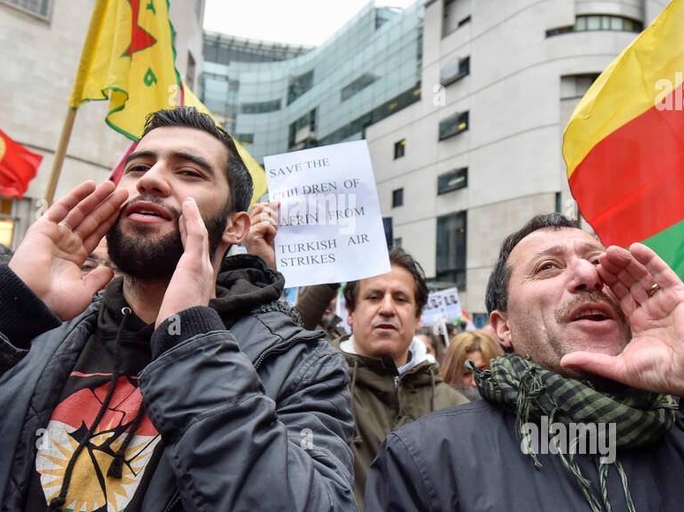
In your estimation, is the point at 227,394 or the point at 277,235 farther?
the point at 277,235

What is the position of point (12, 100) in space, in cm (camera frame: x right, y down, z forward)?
(-750, -353, 1322)

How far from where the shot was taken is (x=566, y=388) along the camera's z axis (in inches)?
68.8

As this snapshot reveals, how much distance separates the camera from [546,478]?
5.55 feet

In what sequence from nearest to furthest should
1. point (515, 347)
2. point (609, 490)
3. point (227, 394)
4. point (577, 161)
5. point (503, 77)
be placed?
point (227, 394)
point (609, 490)
point (515, 347)
point (577, 161)
point (503, 77)

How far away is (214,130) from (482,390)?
1382mm

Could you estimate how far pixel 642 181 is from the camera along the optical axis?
289 cm

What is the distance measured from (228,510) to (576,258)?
1.42m

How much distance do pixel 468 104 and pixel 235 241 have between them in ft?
109

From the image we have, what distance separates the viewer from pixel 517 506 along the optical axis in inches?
64.2

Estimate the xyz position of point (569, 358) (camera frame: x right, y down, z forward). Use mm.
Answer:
(657, 297, 1788)

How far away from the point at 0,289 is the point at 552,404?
59.9 inches

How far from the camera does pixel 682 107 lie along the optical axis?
112 inches

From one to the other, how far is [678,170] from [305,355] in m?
2.05

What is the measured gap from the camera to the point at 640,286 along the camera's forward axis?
1862mm

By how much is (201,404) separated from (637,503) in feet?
3.86

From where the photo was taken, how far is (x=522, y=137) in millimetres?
30210

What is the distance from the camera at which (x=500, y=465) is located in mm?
1714

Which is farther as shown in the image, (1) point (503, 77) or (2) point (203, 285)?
(1) point (503, 77)

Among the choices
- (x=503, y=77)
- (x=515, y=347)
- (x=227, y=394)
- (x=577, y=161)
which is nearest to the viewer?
(x=227, y=394)

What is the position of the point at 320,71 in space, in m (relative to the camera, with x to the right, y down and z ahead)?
(-1.76, -14.65, 47.53)

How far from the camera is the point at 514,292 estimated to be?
2.19 m

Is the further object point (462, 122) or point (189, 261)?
point (462, 122)
